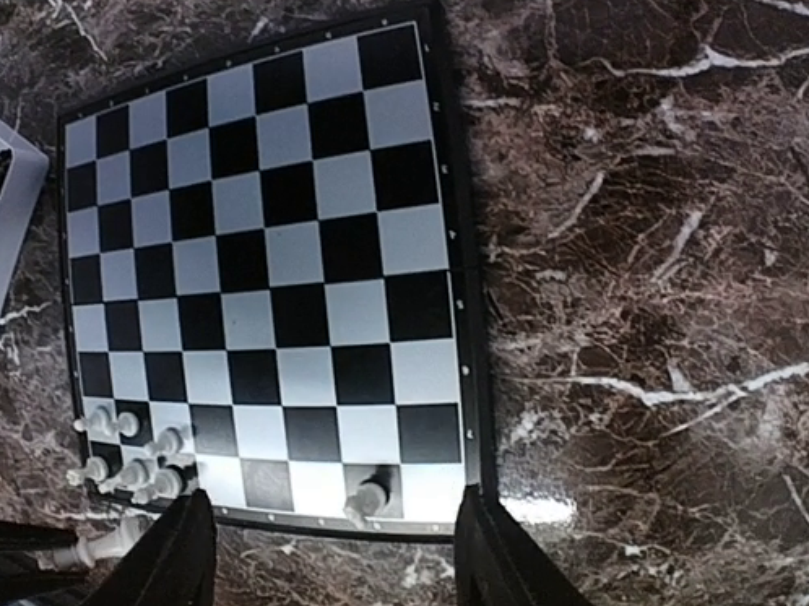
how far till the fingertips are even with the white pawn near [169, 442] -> around 6.5 in
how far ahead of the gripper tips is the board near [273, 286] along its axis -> around 7.6 in
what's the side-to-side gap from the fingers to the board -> left: 1.3 in
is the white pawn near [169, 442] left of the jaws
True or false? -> true
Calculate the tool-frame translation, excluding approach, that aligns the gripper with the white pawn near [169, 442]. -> left: 3.9 in / down: 6.1 in
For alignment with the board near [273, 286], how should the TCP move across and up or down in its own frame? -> left: 1.3 in / down: 2.4 in
